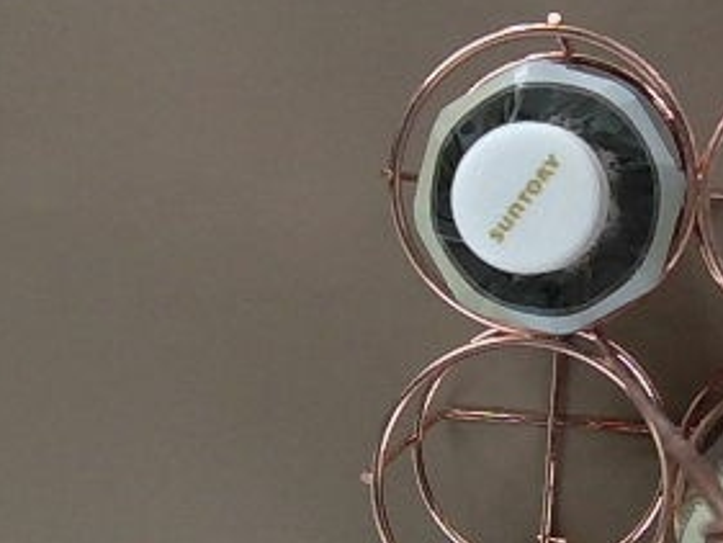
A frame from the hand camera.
At what distance from the camera does the surface at x=353, y=286 appear, in m? It's 0.46 meters away.
Need depth of the surface at x=104, y=377 from the camera. (Unit: m) It's roughly 0.49 meters from the lens.
What's the camera depth reading for the surface at x=114, y=212, in m? 0.48 meters or so.
What's farther from the viewpoint: the surface at x=621, y=225 or the surface at x=412, y=65? The surface at x=412, y=65 is the more distant one.
How much distance lies between the surface at x=353, y=286 and the surface at x=621, y=225, point to point, in m? Estimated: 0.22 meters.
Report the point-to-point distance between the surface at x=343, y=19 and the surface at x=68, y=261. (Unit: m) approx 0.14 meters
